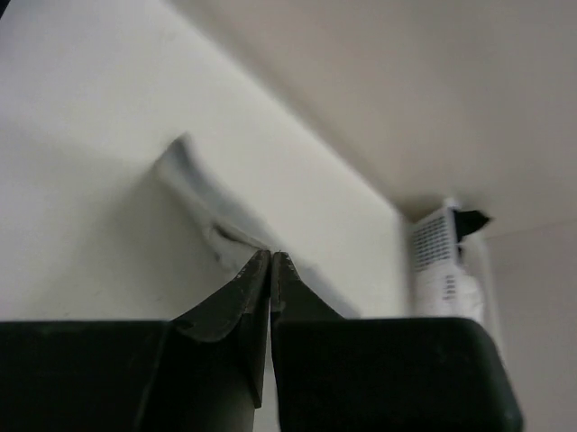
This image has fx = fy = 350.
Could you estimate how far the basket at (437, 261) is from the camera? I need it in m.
That's 0.724 meters.
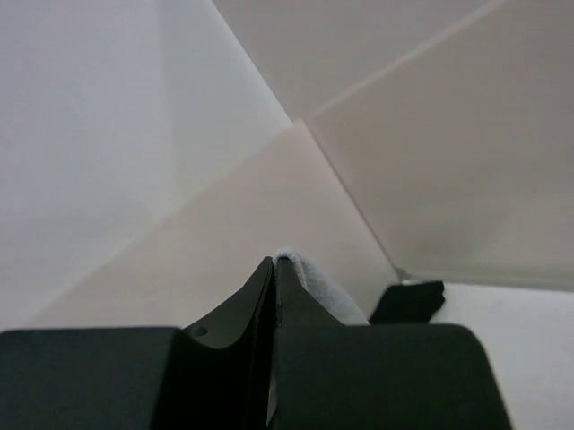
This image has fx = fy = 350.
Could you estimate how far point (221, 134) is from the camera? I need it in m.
That's 0.826 meters.
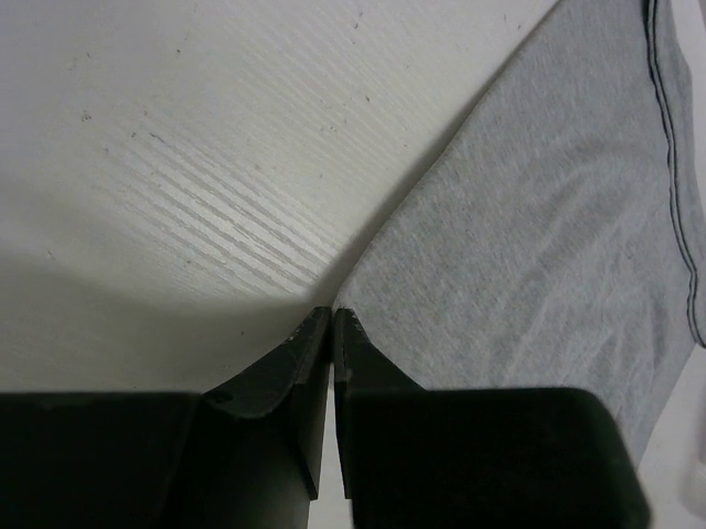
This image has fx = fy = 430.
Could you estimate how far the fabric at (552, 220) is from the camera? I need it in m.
That's 0.229 meters.
